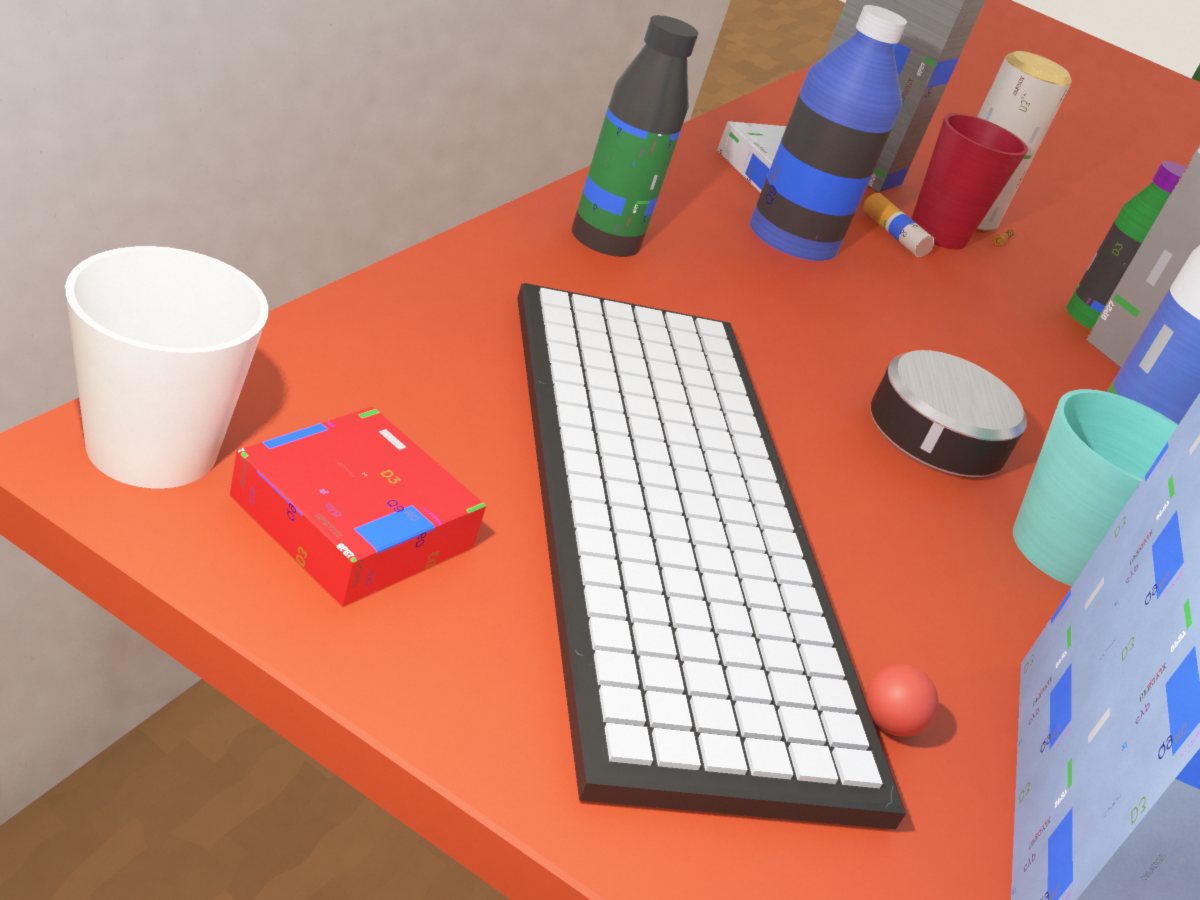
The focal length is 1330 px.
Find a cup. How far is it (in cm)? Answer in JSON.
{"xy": [154, 388], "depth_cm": 52.0}
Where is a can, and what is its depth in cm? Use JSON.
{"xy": [948, 414], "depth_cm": 73.6}
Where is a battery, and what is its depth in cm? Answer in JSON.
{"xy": [898, 225], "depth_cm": 99.8}
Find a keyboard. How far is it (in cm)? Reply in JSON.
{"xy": [687, 577], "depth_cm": 58.6}
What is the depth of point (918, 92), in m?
1.029
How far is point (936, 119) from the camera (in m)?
1.277
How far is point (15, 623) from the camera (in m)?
1.240
